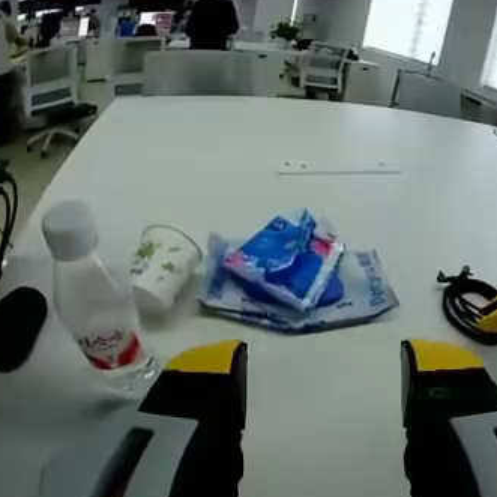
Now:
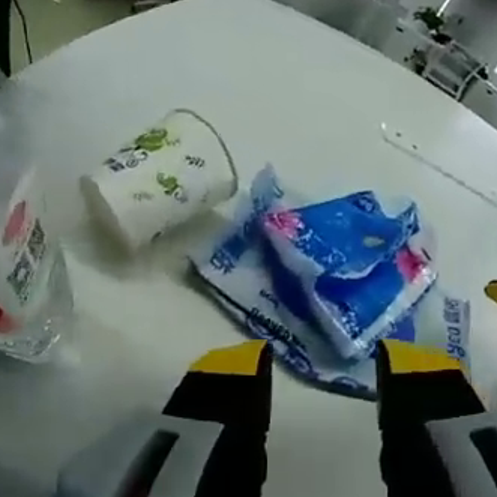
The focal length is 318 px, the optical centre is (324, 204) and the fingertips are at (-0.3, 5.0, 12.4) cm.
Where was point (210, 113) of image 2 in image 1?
[164, 216]
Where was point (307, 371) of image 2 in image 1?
[286, 327]
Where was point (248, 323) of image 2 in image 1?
[244, 317]
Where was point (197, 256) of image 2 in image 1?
[201, 297]
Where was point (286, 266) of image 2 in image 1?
[247, 279]
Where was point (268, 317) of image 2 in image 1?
[252, 310]
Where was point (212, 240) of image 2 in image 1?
[203, 286]
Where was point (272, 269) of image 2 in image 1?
[241, 285]
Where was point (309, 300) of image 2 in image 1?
[268, 290]
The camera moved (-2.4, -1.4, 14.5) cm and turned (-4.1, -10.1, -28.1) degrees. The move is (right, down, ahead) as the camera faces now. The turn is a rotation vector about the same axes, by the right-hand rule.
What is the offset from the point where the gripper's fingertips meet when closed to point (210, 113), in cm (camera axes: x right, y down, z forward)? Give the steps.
In image 1: (164, 216)
Lens distortion: too large to triangulate
Depth ~ 29.7 cm
Right of the camera ~ -11.4 cm
Down from the camera ~ -9.2 cm
From the fingertips = (right, down, depth) - fingertips = (-11.4, -9.2, 29.7) - (-0.3, 5.0, 12.4) = (-11.1, -14.2, 17.3) cm
Between the fingers? no
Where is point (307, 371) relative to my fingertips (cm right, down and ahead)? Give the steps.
In image 1: (286, 327)
Lens distortion: too large to triangulate
Depth ~ 16.5 cm
Right of the camera ~ -1.0 cm
Down from the camera ~ 9.6 cm
From the fingertips = (right, down, depth) - fingertips = (-1.0, 9.6, 16.5) - (-0.3, 5.0, 12.4) = (-0.7, 4.6, 4.1) cm
Between the fingers? no
